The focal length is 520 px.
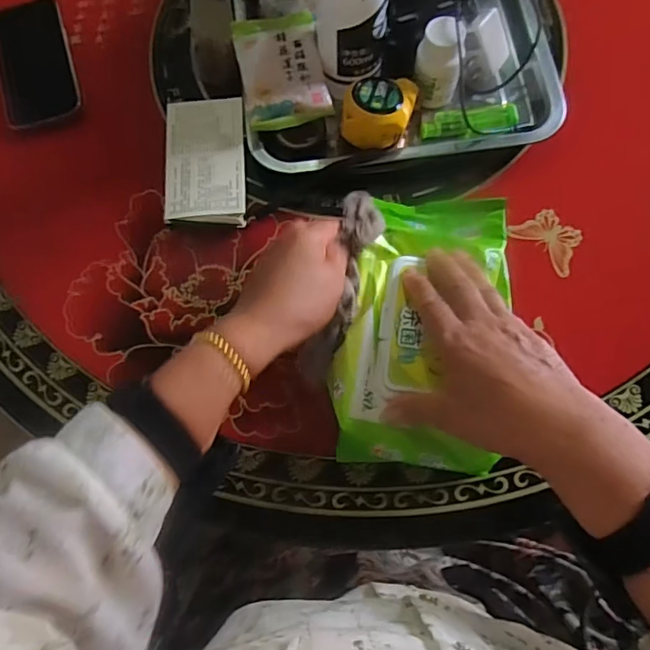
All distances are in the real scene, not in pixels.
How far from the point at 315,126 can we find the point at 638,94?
13.13 inches

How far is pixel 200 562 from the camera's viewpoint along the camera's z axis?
439 millimetres

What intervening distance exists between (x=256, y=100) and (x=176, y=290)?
0.588 feet

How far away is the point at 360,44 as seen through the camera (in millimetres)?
440

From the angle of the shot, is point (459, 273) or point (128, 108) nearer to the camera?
point (459, 273)

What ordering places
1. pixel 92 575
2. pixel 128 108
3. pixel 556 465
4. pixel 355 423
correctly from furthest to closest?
pixel 128 108 → pixel 355 423 → pixel 556 465 → pixel 92 575

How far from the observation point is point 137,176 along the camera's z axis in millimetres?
614

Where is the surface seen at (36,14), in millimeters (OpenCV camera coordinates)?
(-293, -315, 522)

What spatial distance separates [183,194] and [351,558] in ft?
1.194

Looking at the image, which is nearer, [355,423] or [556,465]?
[556,465]

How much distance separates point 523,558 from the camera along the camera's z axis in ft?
1.785

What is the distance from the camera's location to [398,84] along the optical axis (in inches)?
18.09

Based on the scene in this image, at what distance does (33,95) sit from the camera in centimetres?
51.1

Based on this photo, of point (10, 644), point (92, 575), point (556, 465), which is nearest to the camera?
point (10, 644)

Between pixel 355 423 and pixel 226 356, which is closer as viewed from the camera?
pixel 226 356

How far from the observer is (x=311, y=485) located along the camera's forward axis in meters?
0.404

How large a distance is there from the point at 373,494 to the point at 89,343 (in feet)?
0.883

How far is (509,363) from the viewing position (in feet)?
1.059

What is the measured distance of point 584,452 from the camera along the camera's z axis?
0.923ft

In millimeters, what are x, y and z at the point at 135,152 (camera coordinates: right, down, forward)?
(-222, -201, 603)

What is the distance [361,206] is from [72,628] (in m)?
0.330

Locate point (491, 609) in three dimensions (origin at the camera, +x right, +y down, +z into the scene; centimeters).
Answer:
(13.4, 22.8, 42.0)
